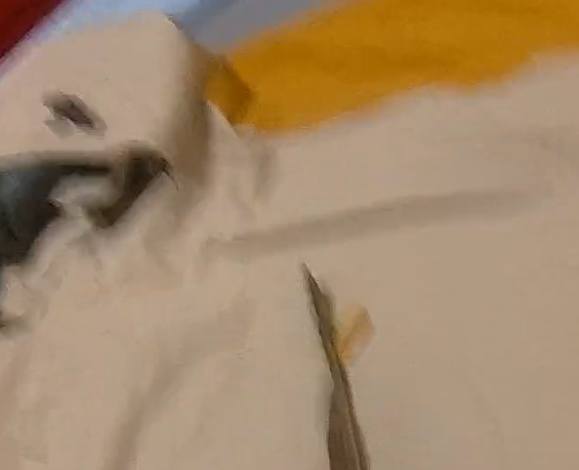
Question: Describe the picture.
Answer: A blurry close-up shows rumpled beige fabric, apparently a garment, with a dark opening and a slit, and yellow, red and bluish-grey areas behind it.

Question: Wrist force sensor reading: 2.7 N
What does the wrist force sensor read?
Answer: 2.7 N

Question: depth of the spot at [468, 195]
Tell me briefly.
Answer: Looks like 22.3 centimeters.

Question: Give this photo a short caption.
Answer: Rumpled beige fabric lies in front of a patch of yellow.

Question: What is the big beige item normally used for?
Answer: It looks like a piece of clothing, which is normally worn to cover the body.

